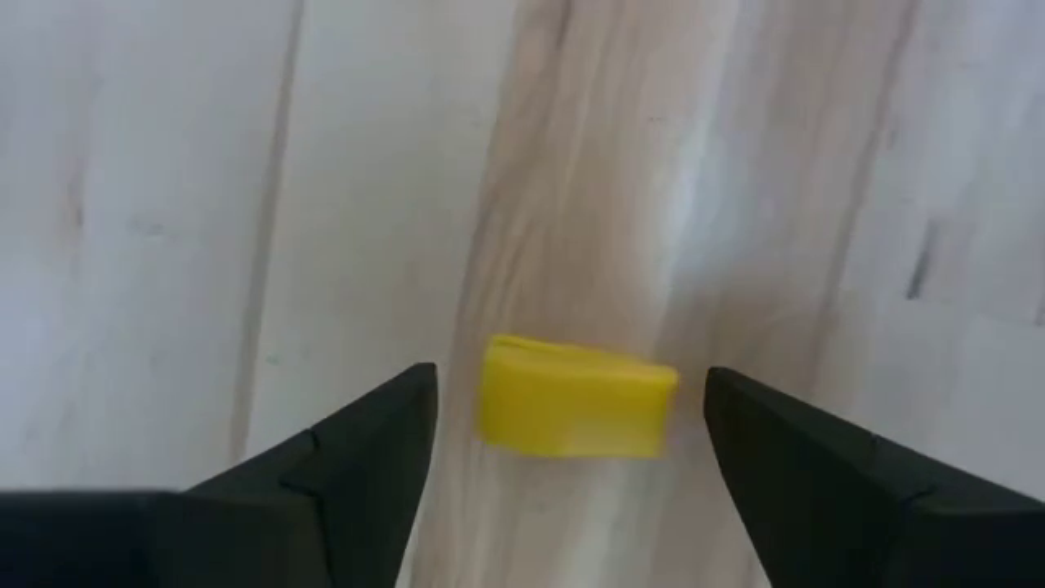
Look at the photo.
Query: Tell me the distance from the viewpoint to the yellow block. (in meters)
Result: 0.095
